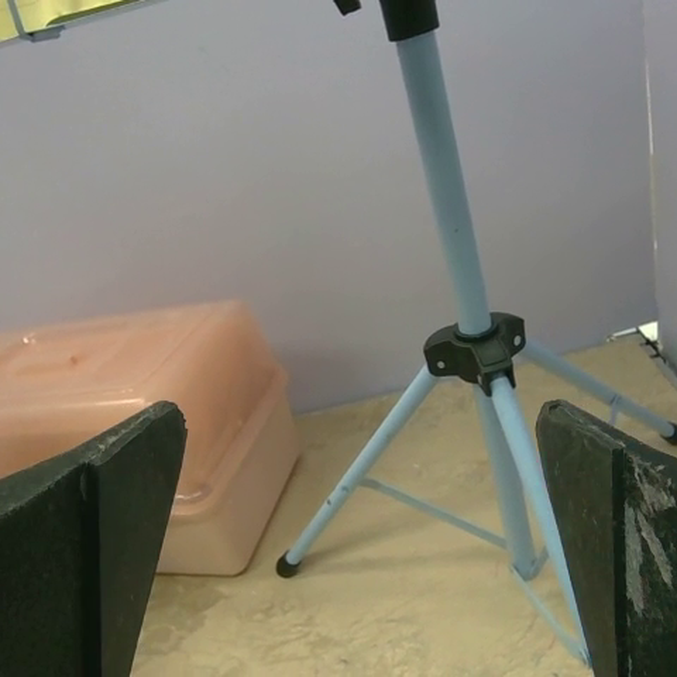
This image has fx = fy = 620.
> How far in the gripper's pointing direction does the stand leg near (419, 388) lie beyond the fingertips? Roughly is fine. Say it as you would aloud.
fourteen centimetres
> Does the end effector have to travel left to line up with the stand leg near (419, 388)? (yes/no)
no
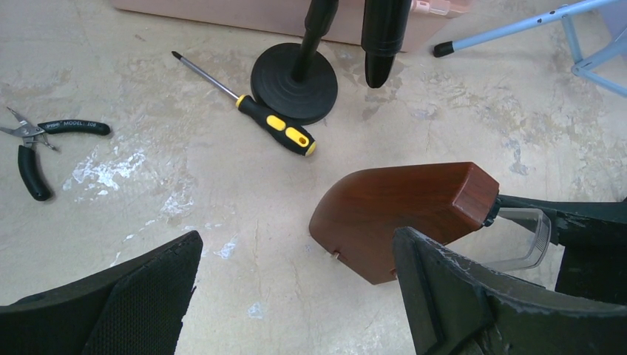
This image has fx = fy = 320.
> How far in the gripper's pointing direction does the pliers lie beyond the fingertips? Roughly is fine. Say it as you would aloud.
sixteen centimetres
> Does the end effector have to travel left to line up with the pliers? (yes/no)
yes
